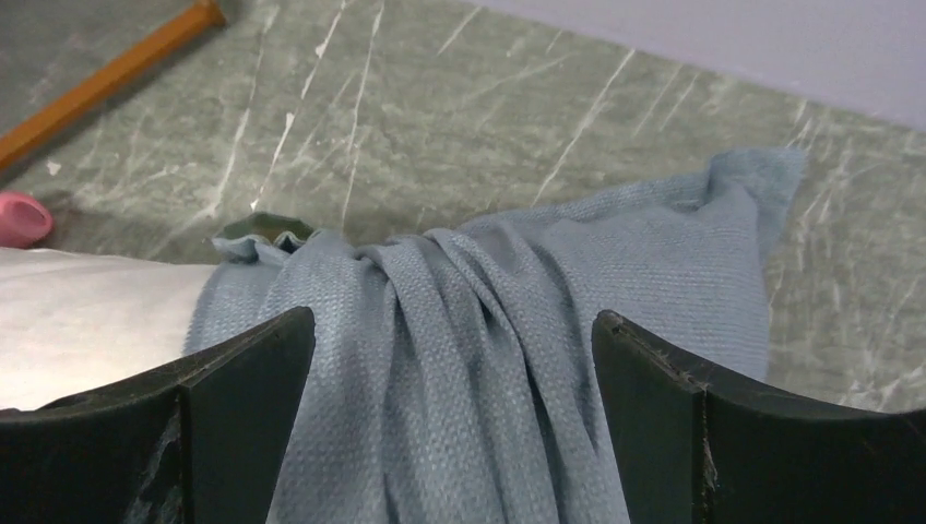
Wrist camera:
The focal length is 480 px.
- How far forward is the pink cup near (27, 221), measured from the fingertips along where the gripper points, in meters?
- 0.181 m in the pointing direction.
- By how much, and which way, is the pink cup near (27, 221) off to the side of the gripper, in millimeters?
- About 349 mm to the left, I think.
